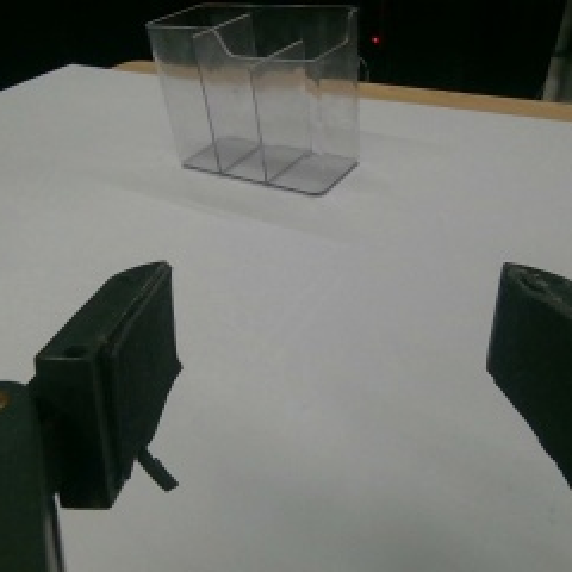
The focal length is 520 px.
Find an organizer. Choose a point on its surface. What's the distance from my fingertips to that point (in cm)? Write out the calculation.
Where the fingertips would meet: at (333, 315), depth ≈ 11.2 cm
Organizer: at (256, 63), depth ≈ 30.2 cm
Forward = object depth − fingertip depth = 30.2 − 11.2 = 19.0 cm
Right of the fingertips ≈ -3.0 cm
Down from the fingertips ≈ -13.6 cm
Straight-line distance = √(forward² + right² + down²) = √(19.0² + (-3.0)² + (-13.6)²) = 23.6 cm
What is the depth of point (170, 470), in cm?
19.1
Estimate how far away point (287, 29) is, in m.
0.346
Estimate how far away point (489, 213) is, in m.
0.304
